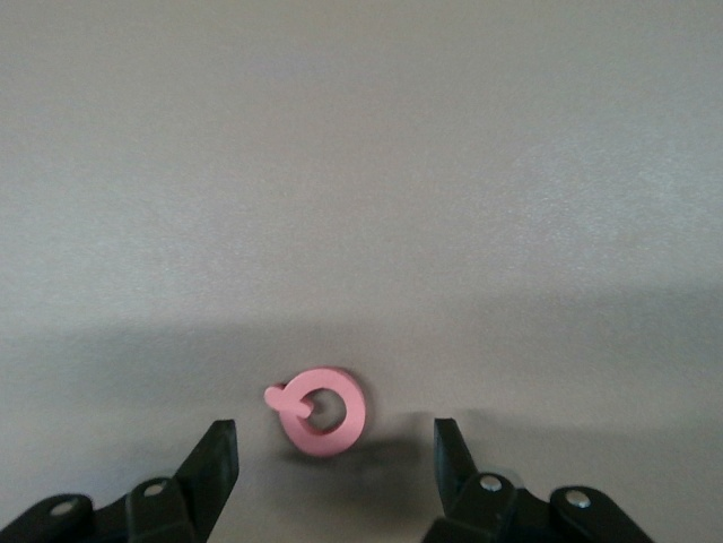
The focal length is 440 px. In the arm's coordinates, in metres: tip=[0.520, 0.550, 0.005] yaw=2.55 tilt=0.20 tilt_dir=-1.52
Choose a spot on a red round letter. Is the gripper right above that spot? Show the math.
Red round letter: at (321, 411)
Going straight down, the gripper lands at: (335, 432)
Offset right in the picture: about -0.006 m
Offset up in the picture: about 0.006 m
Picture right, in the arm's axes = (cos(yaw), sin(yaw)) = (cos(2.55), sin(2.55)) = (-0.830, 0.558)
Picture up, in the arm's axes = (-sin(yaw), cos(yaw)) = (-0.558, -0.830)
Move = offset right * picture right + offset up * picture up = -0.006 * (-0.830, 0.558) + 0.006 * (-0.558, -0.830) = (0.002, -0.008) m
Target = tip + move = (0.520, 0.550) + (0.002, -0.008) = (0.522, 0.542) m
Length of the move = sqrt(0.002^2 + (-0.008)^2) = 0.008 m
Lined up (within 0.02 m)? 0.008 < 0.02, so yes
